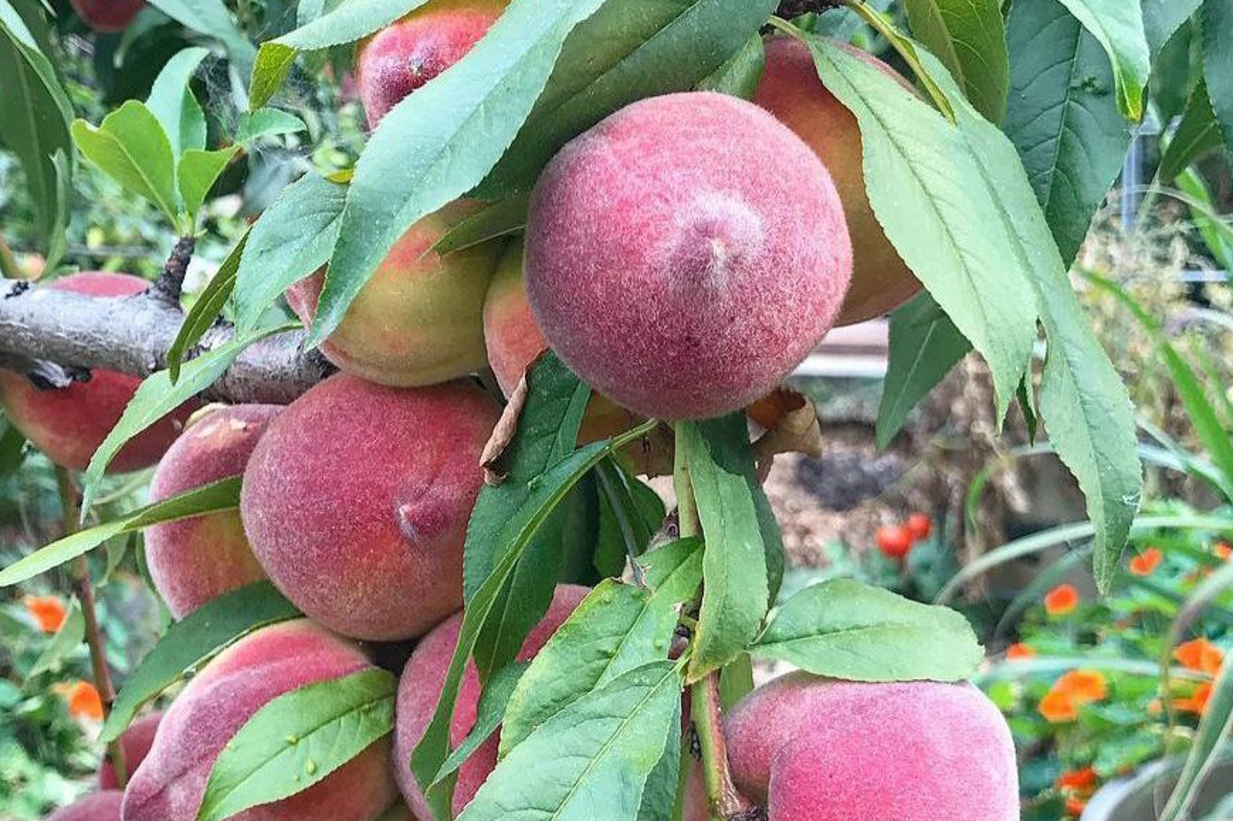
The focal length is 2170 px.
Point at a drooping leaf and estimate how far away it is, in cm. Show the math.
Pixel: (870, 634)
Edge pixels: (768, 621), (982, 650)
Size in pixels = sqrt((982 - 768)**2 + (650 - 621)**2) = 216 px
Real size ~ 4.4 cm
Distance from the camera = focal length * real size / size in pixels = 2170 * 4.4 / 216 = 44.2 cm
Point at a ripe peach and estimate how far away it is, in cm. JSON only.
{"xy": [866, 818], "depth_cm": 43.0}
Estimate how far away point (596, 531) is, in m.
0.528
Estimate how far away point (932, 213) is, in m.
0.400
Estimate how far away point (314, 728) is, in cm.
48.7
